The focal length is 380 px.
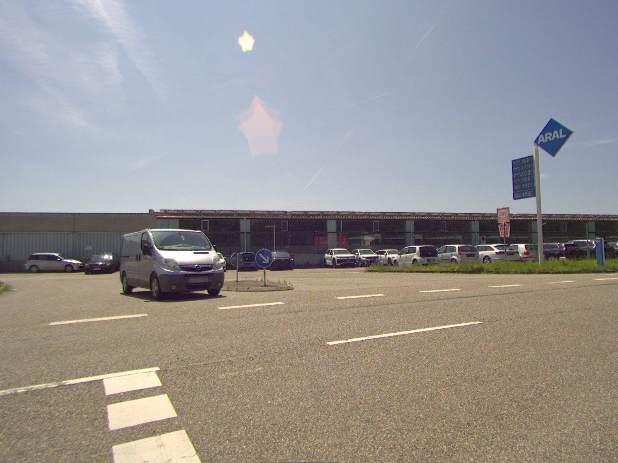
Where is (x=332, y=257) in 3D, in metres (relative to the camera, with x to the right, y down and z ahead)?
(1.98, 2.07, 31.85)

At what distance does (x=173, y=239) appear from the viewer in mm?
13573

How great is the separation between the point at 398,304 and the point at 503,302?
2592mm

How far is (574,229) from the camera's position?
44.1m

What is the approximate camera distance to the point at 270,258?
12.9 metres

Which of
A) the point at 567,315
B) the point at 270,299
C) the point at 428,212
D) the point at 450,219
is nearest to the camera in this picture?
the point at 567,315

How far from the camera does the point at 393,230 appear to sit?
38.4 metres

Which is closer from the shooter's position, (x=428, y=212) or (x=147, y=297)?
(x=147, y=297)

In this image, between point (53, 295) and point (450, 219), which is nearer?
point (53, 295)

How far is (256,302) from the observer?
28.8 feet

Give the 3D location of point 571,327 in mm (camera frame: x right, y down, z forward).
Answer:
(4351, 1541, 6383)

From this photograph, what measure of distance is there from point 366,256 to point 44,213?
2709 cm

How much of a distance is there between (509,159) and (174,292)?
20.6 meters

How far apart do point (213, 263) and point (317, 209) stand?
1072 inches

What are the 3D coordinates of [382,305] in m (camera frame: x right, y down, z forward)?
(1.65, 1.61, 8.57)

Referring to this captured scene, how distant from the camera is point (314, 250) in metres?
36.6

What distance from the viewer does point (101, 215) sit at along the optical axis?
106 ft

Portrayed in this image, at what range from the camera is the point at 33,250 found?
31022 mm

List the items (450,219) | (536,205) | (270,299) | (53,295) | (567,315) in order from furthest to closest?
1. (450,219)
2. (536,205)
3. (53,295)
4. (270,299)
5. (567,315)

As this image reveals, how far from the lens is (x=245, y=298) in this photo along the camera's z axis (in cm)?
929

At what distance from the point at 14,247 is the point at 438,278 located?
33.0 m

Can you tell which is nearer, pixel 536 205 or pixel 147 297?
pixel 147 297

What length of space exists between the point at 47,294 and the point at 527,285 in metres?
15.4
